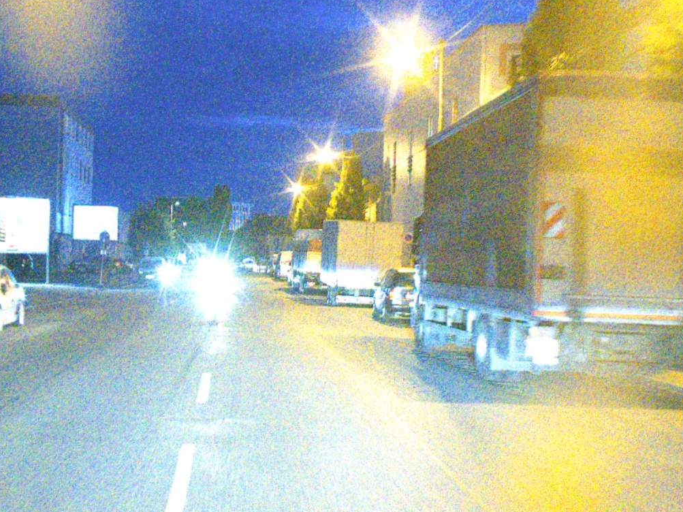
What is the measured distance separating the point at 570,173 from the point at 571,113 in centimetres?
72

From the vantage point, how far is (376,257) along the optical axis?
43065 mm

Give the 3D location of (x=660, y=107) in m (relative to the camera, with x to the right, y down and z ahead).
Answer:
(3.95, -1.75, 13.91)

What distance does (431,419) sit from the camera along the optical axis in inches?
437

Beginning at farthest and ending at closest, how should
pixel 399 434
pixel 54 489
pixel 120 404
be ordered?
pixel 120 404, pixel 399 434, pixel 54 489

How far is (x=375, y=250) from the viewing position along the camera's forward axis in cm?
4308

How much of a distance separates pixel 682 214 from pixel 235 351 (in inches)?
326

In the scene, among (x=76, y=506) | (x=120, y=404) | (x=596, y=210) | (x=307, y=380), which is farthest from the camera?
(x=307, y=380)

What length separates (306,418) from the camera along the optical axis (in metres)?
10.9

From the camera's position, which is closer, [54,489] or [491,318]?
[54,489]

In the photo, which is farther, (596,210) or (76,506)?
(596,210)

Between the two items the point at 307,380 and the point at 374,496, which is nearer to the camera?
the point at 374,496

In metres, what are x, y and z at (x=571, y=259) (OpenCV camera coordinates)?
(2.82, 0.04, 13.67)

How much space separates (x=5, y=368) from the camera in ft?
51.6

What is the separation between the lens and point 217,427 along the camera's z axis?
10247mm

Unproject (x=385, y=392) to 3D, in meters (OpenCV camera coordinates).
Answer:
(0.53, 1.60, 13.50)

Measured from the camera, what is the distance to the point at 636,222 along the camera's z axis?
45.2 ft

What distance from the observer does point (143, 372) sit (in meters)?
15.3

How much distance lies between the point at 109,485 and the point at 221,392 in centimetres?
558

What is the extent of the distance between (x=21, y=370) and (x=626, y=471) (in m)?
9.62

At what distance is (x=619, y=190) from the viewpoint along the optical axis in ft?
45.2

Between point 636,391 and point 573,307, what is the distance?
226cm

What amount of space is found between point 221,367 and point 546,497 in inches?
362
